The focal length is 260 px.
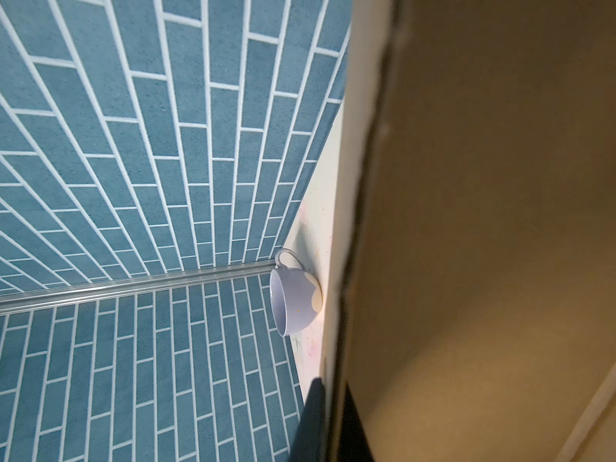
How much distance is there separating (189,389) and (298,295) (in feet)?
1.47

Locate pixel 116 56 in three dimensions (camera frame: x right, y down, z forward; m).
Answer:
(-0.206, -0.176, 0.299)

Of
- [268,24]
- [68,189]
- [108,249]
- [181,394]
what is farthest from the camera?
[181,394]

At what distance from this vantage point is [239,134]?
0.42 m

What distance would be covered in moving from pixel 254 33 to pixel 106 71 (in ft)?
0.56

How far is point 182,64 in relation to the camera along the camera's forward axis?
32.0 cm

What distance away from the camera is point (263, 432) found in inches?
26.14

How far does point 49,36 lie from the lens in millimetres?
275

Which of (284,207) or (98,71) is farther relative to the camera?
(284,207)

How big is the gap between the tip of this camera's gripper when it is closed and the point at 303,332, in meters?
0.55

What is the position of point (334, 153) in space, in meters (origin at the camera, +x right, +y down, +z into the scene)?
(0.044, -0.112, 0.409)

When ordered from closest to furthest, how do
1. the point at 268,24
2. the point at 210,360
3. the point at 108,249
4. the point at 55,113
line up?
the point at 268,24, the point at 55,113, the point at 108,249, the point at 210,360

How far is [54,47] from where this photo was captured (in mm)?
283

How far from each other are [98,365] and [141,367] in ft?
0.30

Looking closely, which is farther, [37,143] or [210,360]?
[210,360]

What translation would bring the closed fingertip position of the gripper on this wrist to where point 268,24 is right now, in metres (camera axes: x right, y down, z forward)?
(-0.050, -0.272, 0.211)

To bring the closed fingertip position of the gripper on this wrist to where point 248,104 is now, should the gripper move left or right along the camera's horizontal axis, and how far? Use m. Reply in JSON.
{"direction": "left", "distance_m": 0.090}

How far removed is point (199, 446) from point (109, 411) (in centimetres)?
21.8

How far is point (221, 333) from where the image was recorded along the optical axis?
753mm

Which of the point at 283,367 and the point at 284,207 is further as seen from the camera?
the point at 283,367

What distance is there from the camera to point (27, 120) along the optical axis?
335 mm

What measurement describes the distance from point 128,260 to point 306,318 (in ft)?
1.57

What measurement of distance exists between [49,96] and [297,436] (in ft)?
1.40

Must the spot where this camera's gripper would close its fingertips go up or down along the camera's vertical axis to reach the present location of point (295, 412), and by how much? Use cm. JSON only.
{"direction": "down", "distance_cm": 41.2}

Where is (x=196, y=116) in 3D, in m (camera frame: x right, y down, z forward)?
(-0.155, -0.149, 0.379)

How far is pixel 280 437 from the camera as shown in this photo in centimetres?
66.7

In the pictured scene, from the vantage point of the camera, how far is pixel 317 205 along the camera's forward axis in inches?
18.99
